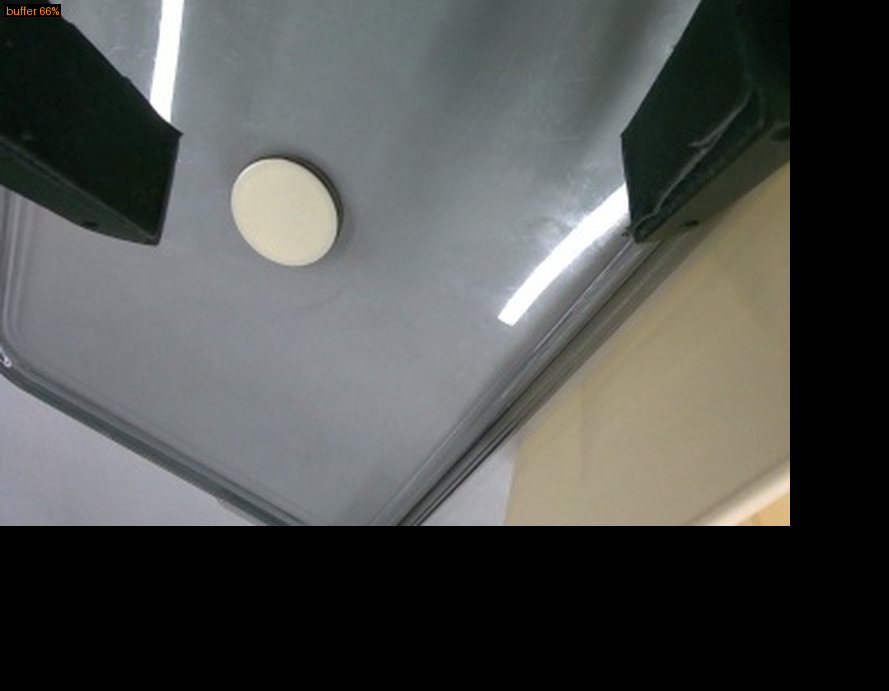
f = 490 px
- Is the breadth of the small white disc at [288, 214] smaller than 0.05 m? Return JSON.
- {"estimate": true}
